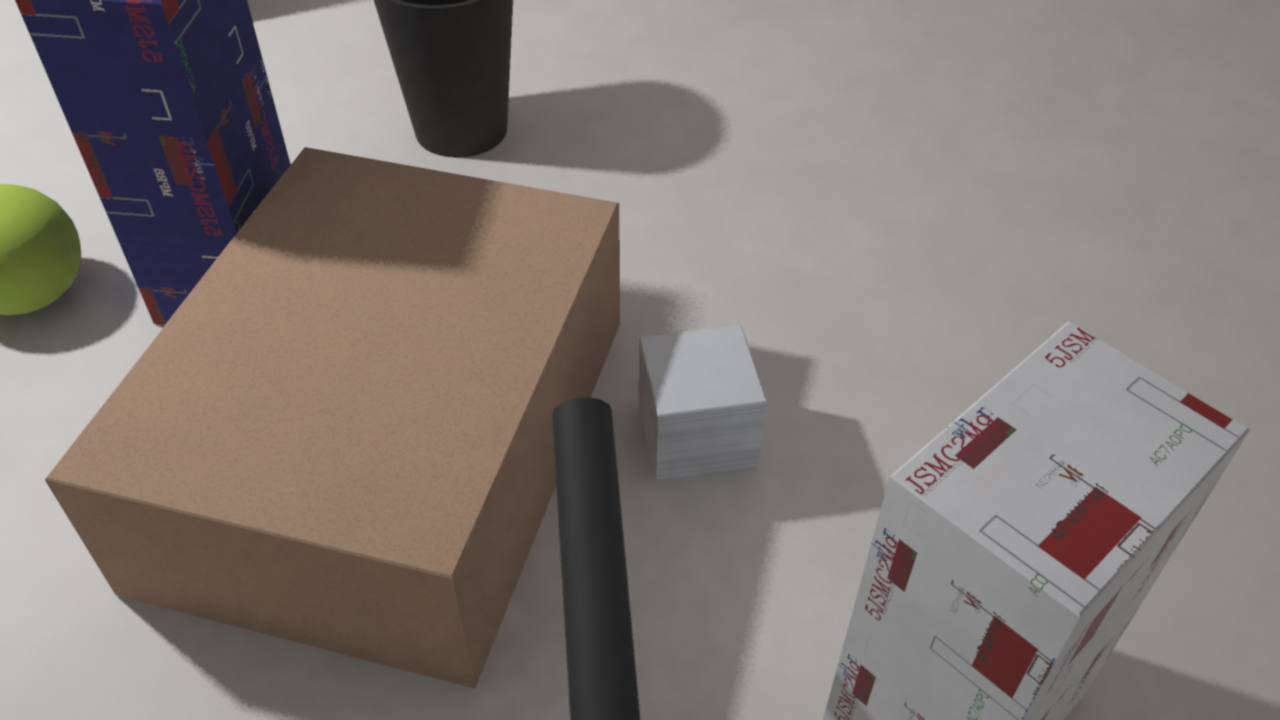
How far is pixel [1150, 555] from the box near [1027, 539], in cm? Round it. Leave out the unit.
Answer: 5
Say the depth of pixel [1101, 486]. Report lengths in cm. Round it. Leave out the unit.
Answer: 33
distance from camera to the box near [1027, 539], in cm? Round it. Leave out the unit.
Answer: 31
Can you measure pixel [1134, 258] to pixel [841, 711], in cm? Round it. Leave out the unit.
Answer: 36
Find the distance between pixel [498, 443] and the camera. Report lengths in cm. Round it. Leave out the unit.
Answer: 45
